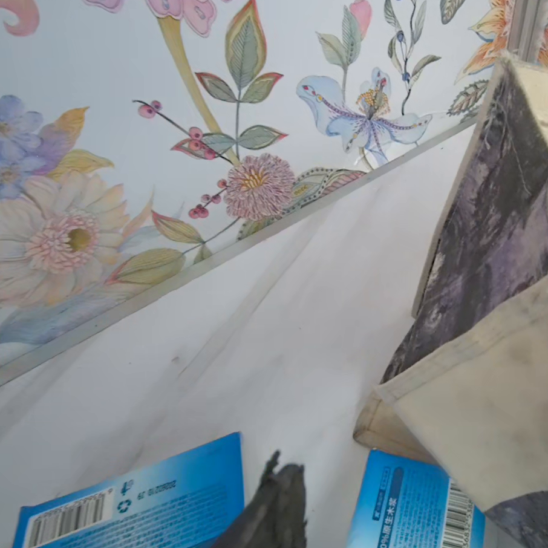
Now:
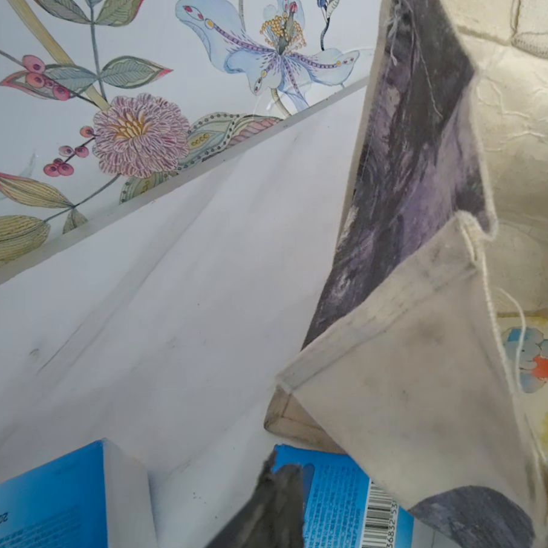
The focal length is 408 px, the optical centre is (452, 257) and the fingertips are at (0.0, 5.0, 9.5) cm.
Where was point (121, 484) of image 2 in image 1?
[252, 468]
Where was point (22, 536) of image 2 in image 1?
[186, 499]
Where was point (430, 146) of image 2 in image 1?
[518, 214]
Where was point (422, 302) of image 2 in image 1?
[517, 331]
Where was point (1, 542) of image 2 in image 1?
[172, 502]
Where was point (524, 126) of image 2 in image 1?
out of view
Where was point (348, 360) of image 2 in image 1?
[447, 376]
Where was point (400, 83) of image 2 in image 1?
[489, 161]
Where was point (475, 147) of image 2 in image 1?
out of view
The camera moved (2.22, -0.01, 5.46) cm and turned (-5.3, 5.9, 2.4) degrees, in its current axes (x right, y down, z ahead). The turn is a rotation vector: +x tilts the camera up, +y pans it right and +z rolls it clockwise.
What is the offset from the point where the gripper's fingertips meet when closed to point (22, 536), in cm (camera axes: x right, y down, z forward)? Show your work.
In image 1: (186, 499)
Lens distortion: small
Corrected for the turn = (186, 499) rotated by (5.3, -5.9, -2.4) degrees = (148, 478)
Parallax in x = 148 − 22 = 126 px
Pixels from centre = 148 − 452 = -304 px
Depth = (focal length × move right − pixels from centre × move ahead) ÷ parallax = (408 × 2.22 − (-304) × 5.46) ÷ 126 = (905.76 − (-1659.84)) ÷ 126 = 2565.6 ÷ 126 = 20.4 cm
Right of the camera ≈ -21.6 cm
Down from the camera ≈ 13.1 cm
Offset = (right, down, depth) − fingertips = (-21.6, 13.1, 20.4) − (0.0, 5.0, 9.5) = (-21.6, 8.1, 10.9) cm
Is that point where the fingertips would close? no
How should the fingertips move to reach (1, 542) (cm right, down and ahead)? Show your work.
In image 1: (172, 502)
Lens distortion: small
Corrected for the turn = (172, 502) rotated by (5.3, -5.9, -2.4) degrees = (133, 482)
Parallax in x = 133 − 1 = 132 px
Pixels from centre = 133 − 452 = -319 px
Depth = (focal length × move right − pixels from centre × move ahead) ÷ parallax = (408 × 2.22 − (-319) × 5.46) ÷ 132 = (905.76 − (-1741.74)) ÷ 132 = 2647.5 ÷ 132 = 20.1 cm
Right of the camera ≈ -22.3 cm
Down from the camera ≈ 13.2 cm
Offset = (right, down, depth) − fingertips = (-22.3, 13.2, 20.1) − (0.0, 5.0, 9.5) = (-22.3, 8.2, 10.6) cm
Is that point where the fingertips would close? no
